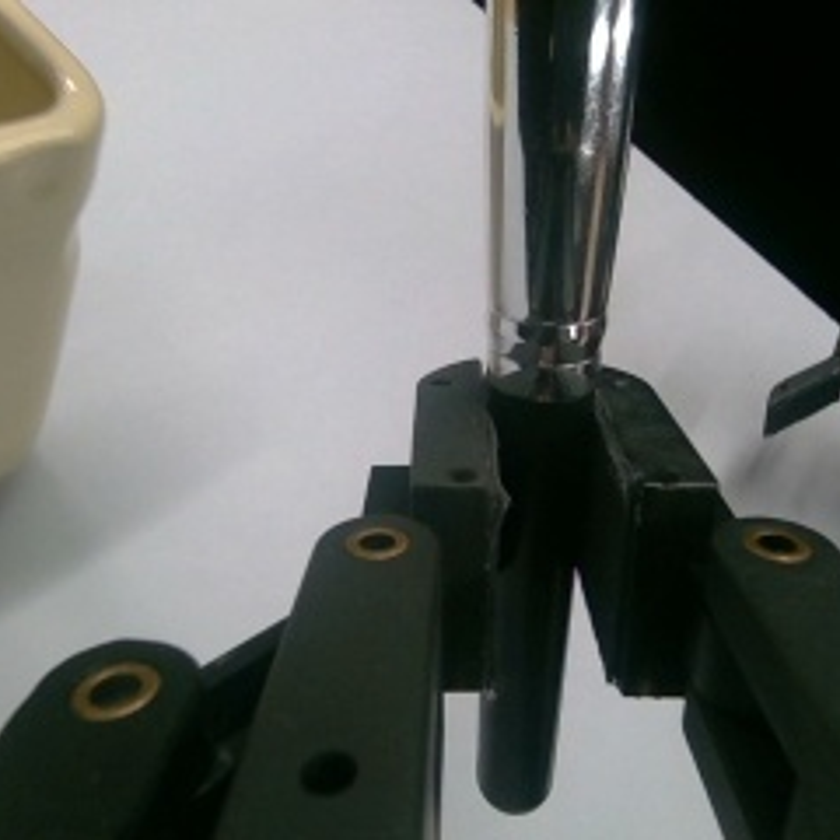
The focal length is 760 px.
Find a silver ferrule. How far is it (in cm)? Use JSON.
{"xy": [561, 40], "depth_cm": 7.4}
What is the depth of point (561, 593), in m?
0.102
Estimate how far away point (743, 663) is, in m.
0.066
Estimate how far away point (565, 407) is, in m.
0.094
